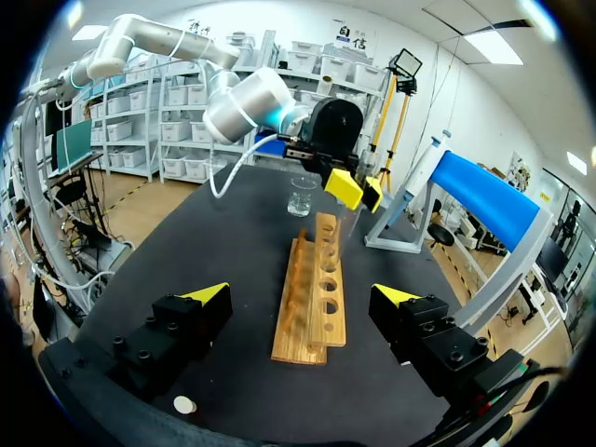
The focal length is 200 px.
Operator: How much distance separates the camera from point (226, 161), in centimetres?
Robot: 197.9 cm
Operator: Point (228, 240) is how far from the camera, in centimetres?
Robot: 37.0 cm
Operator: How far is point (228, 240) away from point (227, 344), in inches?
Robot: 8.3 in
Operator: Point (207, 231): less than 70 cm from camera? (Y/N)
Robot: Y
